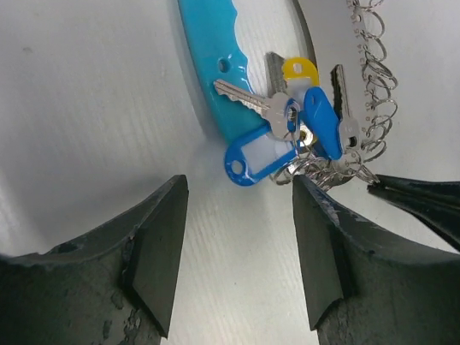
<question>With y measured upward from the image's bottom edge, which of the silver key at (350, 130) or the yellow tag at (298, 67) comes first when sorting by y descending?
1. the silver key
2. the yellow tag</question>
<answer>2</answer>
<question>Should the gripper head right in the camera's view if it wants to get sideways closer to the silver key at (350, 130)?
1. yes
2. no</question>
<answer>1</answer>
